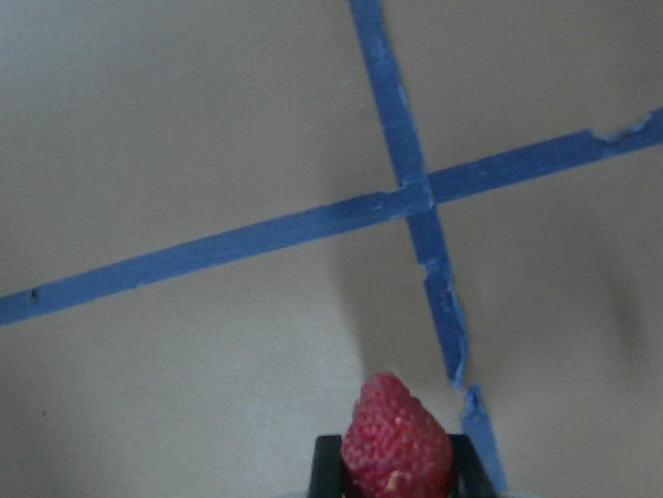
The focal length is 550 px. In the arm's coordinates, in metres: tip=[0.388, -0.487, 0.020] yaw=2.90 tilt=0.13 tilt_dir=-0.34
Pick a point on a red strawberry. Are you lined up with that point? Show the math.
Red strawberry: at (397, 455)
Spot straight below the gripper: (392, 469)
Gap right in the image ≈ 0.003 m
Gap up in the image ≈ 0.014 m
Image right, in the arm's axes = (cos(yaw), sin(yaw)) = (cos(2.90), sin(2.90)) = (-0.971, 0.239)
Image up, in the arm's axes = (-sin(yaw), cos(yaw)) = (-0.239, -0.971)
Move = gap right × image right + gap up × image up = 0.003 × (-0.971, 0.239) + 0.014 × (-0.239, -0.971) = (-0.006, -0.013) m
New position = tip + move = (0.388, -0.487) + (-0.006, -0.013) = (0.382, -0.500) m
Distance to move = √((-0.006)² + (-0.013)²) = 0.014 m
Lined up (within 0.02 m)? 0.014 < 0.02, so yes
